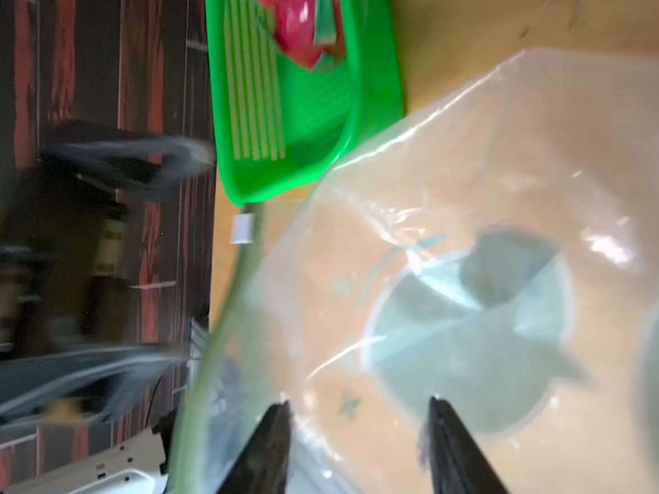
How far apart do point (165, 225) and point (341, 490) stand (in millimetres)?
564

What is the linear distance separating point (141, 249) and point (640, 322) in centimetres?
78.4

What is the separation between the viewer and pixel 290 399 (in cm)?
49.8

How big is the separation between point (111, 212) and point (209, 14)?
1.214 feet

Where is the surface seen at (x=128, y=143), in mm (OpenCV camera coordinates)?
(-110, -54, 209)

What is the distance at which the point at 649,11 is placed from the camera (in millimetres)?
207

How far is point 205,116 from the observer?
780mm

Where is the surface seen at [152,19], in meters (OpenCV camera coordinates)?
(-0.328, -0.396, 0.683)

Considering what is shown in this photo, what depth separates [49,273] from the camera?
18.9cm

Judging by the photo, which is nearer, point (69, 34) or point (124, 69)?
point (69, 34)

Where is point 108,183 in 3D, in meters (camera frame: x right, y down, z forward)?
(-0.128, -0.035, 0.224)

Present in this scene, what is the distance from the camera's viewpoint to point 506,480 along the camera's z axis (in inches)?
11.86

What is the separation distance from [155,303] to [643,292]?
2.653 feet

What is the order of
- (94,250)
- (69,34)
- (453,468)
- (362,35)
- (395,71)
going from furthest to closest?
1. (69,34)
2. (395,71)
3. (362,35)
4. (94,250)
5. (453,468)

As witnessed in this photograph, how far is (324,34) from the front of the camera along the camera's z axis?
335 millimetres

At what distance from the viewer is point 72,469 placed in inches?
18.77

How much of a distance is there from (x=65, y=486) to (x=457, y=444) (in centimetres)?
54.1

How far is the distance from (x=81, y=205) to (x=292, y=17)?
24.5 cm

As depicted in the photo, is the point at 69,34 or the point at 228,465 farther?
the point at 69,34

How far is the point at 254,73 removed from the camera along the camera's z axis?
0.495 meters

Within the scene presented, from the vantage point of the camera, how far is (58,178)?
0.200 metres

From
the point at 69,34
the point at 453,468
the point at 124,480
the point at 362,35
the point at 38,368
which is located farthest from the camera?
the point at 69,34

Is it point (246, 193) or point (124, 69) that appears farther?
point (124, 69)
